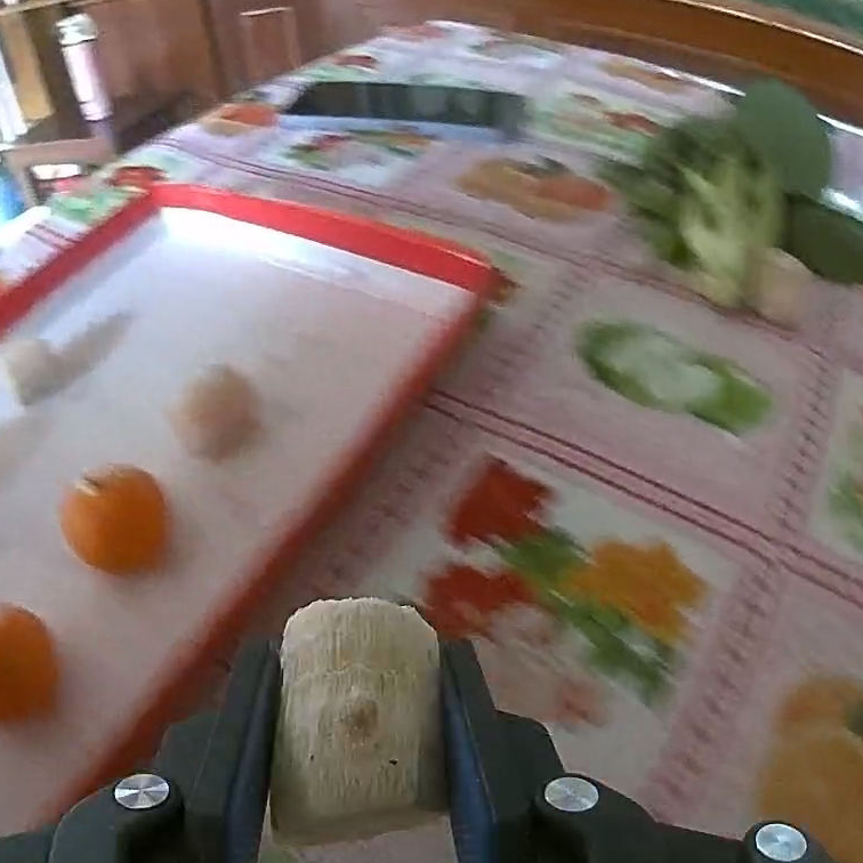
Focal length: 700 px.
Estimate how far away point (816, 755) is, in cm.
16.0
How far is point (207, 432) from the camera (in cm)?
24.4
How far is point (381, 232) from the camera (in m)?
0.294
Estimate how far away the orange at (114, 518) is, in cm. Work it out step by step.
Real size ≈ 3.3 cm
Edges: (114, 467), (114, 573)
Size in pixels = 573 - 467 = 106 px
Distance from the camera = focal length · real size / size in pixels = 700 · 3.3 / 106 = 21.8 cm
